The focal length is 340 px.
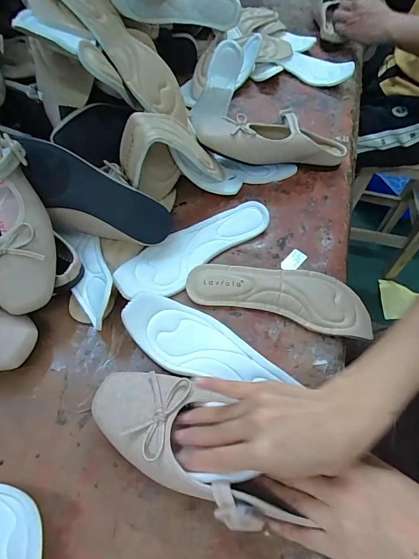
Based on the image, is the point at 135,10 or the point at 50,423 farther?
the point at 135,10

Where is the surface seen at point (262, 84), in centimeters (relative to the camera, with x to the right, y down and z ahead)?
(10.7, -39.2, 67.9)

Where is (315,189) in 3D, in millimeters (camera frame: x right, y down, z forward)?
(164, -138, 521)

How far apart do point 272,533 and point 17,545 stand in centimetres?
21.0

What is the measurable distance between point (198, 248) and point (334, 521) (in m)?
0.317

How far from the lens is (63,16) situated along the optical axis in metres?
0.389

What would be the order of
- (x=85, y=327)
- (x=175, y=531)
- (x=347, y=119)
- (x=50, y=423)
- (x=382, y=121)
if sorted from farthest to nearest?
1. (x=382, y=121)
2. (x=347, y=119)
3. (x=85, y=327)
4. (x=50, y=423)
5. (x=175, y=531)

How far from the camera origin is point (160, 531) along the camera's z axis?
290 mm

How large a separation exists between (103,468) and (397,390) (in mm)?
268

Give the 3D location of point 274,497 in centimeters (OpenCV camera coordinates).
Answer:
(5.5, 18.4, 28.5)

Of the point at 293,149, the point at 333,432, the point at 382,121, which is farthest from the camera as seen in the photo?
the point at 382,121

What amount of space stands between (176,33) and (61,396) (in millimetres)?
670

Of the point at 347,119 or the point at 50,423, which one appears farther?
the point at 347,119

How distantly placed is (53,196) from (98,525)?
1.101ft

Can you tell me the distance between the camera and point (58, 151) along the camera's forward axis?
1.289 ft

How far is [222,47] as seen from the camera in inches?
21.42

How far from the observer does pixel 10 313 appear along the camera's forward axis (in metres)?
0.346

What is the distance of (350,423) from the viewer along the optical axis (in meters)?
0.260

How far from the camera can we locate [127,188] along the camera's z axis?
1.369 ft

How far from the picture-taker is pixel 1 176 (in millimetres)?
339

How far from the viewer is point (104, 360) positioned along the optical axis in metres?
0.369

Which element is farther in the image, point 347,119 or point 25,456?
point 347,119

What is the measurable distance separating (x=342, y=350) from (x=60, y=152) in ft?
1.306
